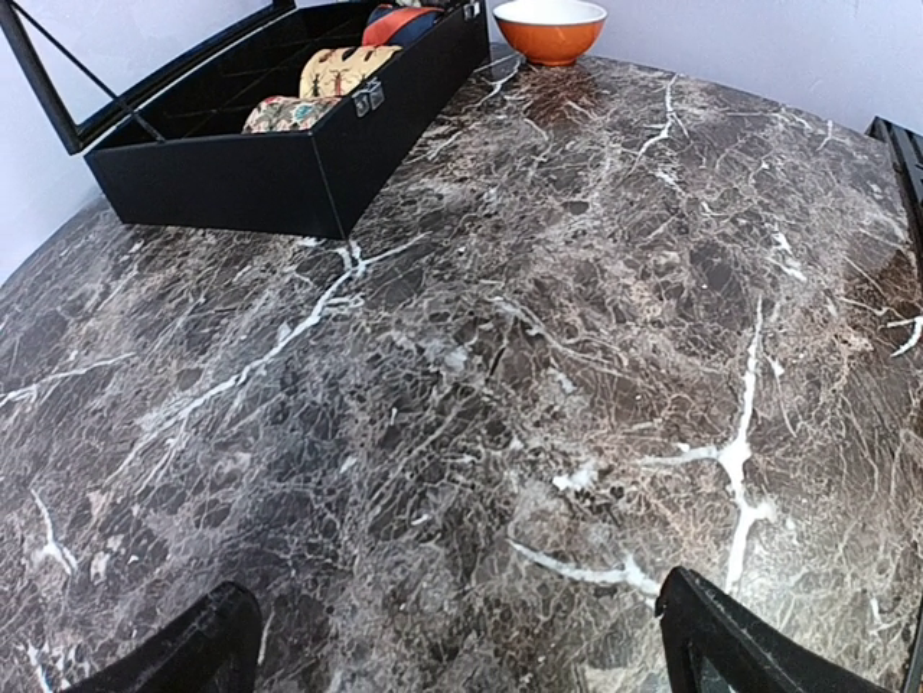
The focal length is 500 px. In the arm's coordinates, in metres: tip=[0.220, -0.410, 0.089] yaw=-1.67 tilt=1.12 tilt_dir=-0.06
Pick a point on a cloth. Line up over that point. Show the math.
Cloth: pixel (335, 71)
Spot straight below the gripper: (480, 645)
Gap right in the picture ≈ -0.085 m
Gap up in the picture ≈ 0.345 m
Picture right, in the arm's axes = (cos(yaw), sin(yaw)) = (cos(-1.67), sin(-1.67)) = (-0.099, -0.995)
Picture up, in the arm's axes = (-sin(yaw), cos(yaw)) = (0.995, -0.099)
Move = gap right · picture right + gap up · picture up = -0.085 · (-0.099, -0.995) + 0.345 · (0.995, -0.099) = (0.352, 0.050) m
Target = tip + move = (0.220, -0.410) + (0.352, 0.050) = (0.572, -0.360) m
Distance to move = √(0.352² + 0.050²) = 0.356 m
Lined up to begin with (within 0.02 m)? 0.356 ≥ 0.02, so no
